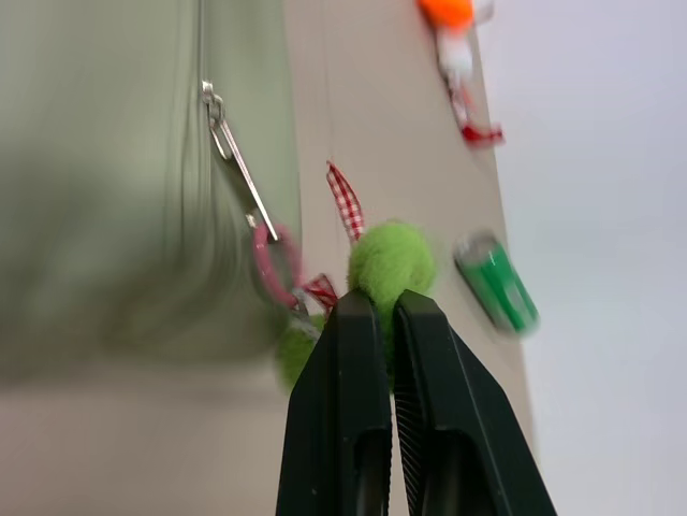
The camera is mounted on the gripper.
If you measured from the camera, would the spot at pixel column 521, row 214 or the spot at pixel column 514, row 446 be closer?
The spot at pixel column 514, row 446.
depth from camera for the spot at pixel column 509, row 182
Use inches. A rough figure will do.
Approx. 26in.
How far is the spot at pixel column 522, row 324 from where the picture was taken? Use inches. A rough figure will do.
Approx. 20in.
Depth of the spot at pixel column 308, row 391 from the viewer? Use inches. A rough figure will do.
Approx. 3in.
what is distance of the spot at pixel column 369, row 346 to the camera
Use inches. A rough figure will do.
Approx. 3in.
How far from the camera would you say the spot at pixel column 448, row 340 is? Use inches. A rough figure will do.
Approx. 3in.
